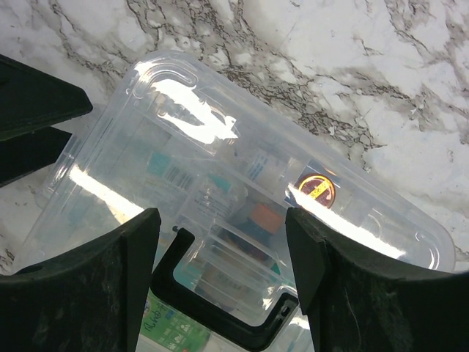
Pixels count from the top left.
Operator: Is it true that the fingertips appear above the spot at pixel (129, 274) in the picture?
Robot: yes
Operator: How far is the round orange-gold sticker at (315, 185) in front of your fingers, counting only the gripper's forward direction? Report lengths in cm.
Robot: 1.9 centimeters
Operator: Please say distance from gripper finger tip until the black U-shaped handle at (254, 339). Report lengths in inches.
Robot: 3.0 inches
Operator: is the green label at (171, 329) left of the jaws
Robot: yes
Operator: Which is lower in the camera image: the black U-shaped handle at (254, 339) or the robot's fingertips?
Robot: the black U-shaped handle at (254, 339)
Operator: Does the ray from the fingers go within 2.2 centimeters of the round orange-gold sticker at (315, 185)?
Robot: no
